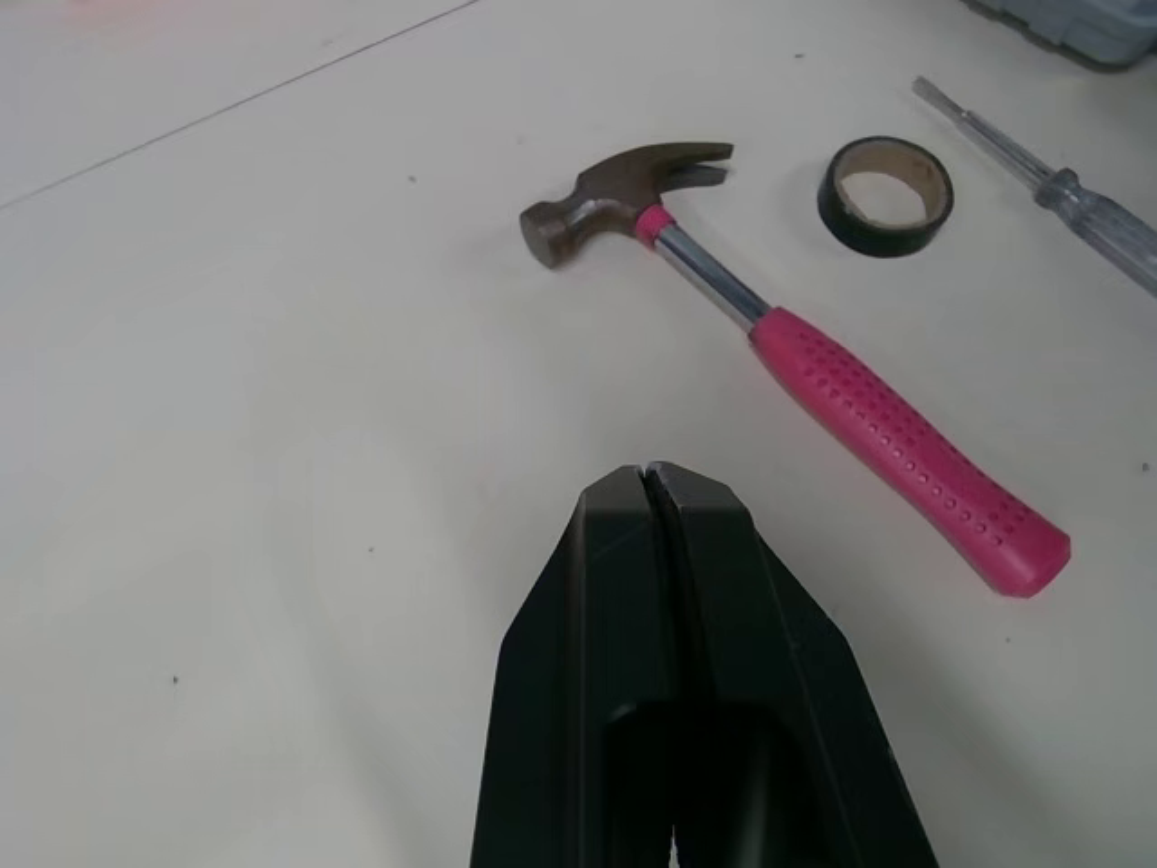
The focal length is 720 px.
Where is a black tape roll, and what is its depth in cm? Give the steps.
Position in the image: (881, 154)
Edge pixels: (828, 168), (941, 225)
Span in the image = sqrt((941 - 828)^2 + (225 - 168)^2) = 127 px
Actual span ≈ 3.9 cm
Depth = focal length * actual span / span in the image = 720 * 3.9 / 127 = 22.1 cm
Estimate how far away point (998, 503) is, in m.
0.175
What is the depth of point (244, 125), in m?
0.259
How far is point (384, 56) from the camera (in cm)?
27.2
